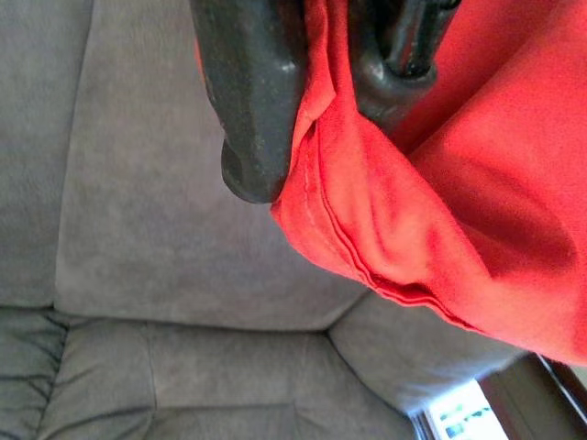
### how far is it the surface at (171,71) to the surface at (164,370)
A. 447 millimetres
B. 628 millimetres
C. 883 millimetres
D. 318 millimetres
A. 447 millimetres

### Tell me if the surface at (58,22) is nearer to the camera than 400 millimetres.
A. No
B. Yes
B. Yes

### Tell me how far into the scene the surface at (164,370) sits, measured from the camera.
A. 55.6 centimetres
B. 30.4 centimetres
A. 55.6 centimetres

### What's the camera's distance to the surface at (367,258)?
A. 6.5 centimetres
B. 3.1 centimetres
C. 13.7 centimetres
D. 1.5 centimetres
A. 6.5 centimetres

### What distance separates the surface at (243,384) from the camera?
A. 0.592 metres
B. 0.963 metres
A. 0.592 metres

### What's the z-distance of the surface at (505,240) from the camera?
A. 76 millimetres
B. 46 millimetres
A. 76 millimetres

